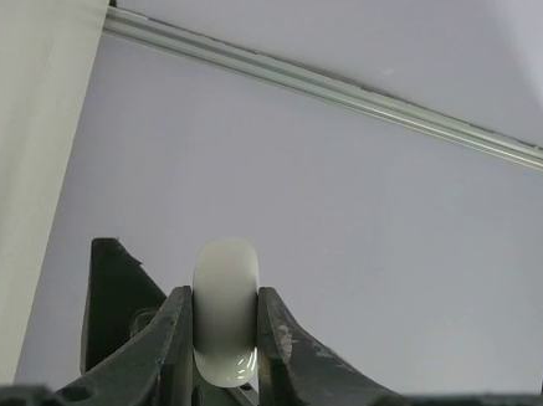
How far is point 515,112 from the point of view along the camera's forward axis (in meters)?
0.850

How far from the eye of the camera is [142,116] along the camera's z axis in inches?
28.95

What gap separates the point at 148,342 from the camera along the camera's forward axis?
9.7cm

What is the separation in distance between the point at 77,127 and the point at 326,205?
0.409 meters

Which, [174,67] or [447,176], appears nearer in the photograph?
[174,67]

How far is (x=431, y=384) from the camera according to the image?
2.752 feet

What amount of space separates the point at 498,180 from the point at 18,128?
2.808 feet

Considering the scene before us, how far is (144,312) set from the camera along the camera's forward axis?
249mm

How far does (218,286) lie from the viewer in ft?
0.454

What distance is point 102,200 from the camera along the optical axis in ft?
2.291

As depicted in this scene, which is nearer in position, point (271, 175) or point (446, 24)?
point (446, 24)

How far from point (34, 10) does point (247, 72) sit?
1.633 feet

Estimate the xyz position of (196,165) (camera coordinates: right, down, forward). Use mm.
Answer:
(-117, -57, 753)

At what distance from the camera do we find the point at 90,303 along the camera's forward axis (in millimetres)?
238

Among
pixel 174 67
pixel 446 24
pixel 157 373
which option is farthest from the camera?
pixel 174 67

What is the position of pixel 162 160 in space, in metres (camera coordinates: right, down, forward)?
(-0.167, -0.064, 0.736)

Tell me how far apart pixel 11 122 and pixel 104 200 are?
1.286 feet

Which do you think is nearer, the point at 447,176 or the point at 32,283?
the point at 32,283

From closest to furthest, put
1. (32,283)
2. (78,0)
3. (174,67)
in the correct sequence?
(78,0) < (32,283) < (174,67)

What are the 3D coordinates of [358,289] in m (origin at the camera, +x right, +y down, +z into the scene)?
(0.144, 0.146, 0.816)

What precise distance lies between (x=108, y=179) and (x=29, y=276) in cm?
21.9

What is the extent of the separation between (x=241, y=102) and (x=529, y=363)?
71.1cm

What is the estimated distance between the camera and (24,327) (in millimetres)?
564
